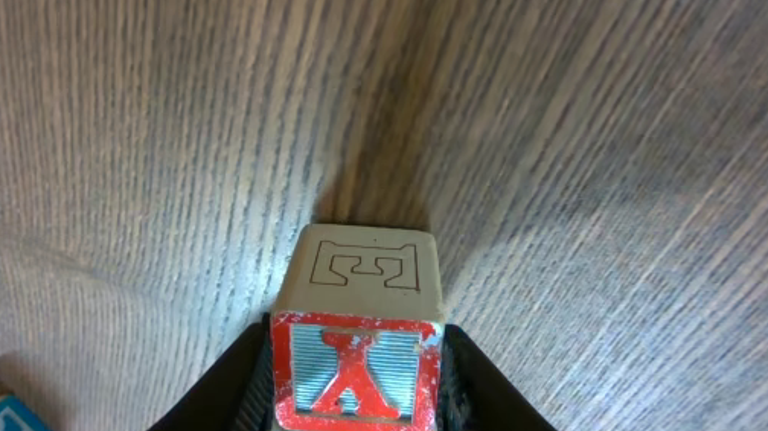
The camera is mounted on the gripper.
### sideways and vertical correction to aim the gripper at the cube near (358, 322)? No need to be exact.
right by 1 millimetre / up by 12 millimetres

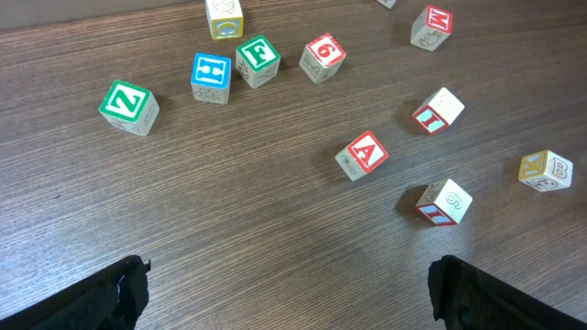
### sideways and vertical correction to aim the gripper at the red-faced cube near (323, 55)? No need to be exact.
right by 26 millimetres / up by 43 millimetres

